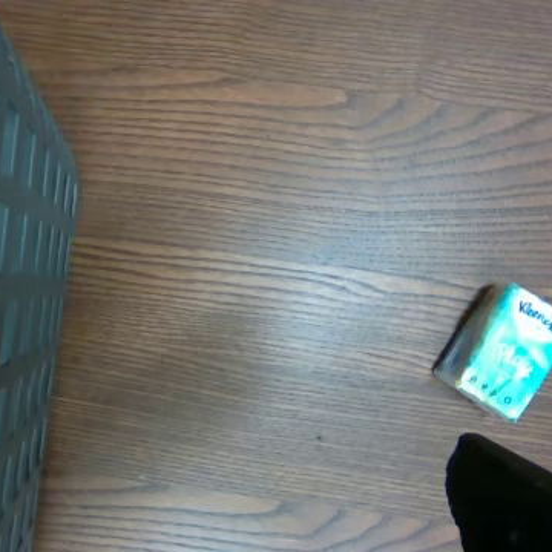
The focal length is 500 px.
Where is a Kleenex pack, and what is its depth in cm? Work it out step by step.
Position in the image: (508, 345)
Edge pixels: (473, 400), (539, 298)
Span in the image = √((539 − 473)² + (400 − 298)²) = 121 px
Actual span ≈ 7.6 cm
Depth = focal length × actual span / span in the image = 500 × 7.6 / 121 = 31.4 cm
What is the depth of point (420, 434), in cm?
33.5
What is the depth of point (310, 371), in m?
0.338
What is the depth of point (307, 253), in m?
0.340
